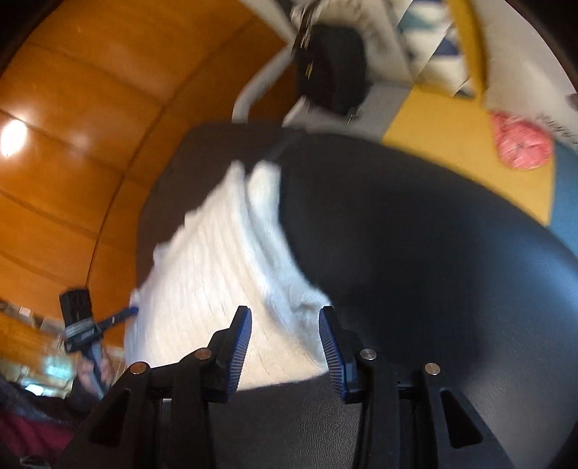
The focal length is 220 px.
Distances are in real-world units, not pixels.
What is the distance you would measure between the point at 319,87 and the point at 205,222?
1.509ft

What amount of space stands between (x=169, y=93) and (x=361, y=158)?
1.04m

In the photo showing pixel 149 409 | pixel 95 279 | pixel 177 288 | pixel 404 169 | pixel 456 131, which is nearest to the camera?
pixel 149 409

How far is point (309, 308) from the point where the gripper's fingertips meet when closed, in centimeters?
2.3

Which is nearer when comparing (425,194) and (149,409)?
(149,409)

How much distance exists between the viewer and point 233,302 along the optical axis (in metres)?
0.16

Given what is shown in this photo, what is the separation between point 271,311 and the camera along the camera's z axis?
140mm

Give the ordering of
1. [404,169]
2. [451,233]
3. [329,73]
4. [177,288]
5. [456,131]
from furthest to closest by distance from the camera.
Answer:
[329,73] → [456,131] → [177,288] → [404,169] → [451,233]

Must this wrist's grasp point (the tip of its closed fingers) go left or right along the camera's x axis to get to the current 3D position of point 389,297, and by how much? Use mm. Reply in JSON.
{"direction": "right", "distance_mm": 63}

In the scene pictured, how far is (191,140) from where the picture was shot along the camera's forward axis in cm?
68.3

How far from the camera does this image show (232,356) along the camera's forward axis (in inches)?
3.07

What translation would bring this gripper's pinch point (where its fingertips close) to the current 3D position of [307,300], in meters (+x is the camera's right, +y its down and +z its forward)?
(0.015, -0.003, 0.021)

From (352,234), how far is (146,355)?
0.31 metres

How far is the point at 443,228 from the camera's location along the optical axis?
11.3cm

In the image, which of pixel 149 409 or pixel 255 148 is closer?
pixel 149 409

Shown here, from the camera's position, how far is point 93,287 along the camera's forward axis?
3.012ft

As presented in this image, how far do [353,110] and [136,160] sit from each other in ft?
3.08

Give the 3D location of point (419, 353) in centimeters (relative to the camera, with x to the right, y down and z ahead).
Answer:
(7.6, 5.8, 10.0)

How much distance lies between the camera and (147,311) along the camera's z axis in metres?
0.29

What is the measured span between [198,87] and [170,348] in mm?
1096

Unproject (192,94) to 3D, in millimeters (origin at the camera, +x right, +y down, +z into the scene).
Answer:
(-433, -741, 796)

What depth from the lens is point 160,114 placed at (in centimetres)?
76.6

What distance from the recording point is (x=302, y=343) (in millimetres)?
130

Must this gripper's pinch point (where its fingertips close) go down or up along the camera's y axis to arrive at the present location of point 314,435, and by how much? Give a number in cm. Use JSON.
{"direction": "down", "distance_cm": 9.0}

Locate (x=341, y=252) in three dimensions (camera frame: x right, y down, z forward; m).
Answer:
(0.041, 0.001, 0.158)

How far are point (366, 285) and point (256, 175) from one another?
0.14 m

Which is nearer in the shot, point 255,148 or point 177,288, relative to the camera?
point 177,288
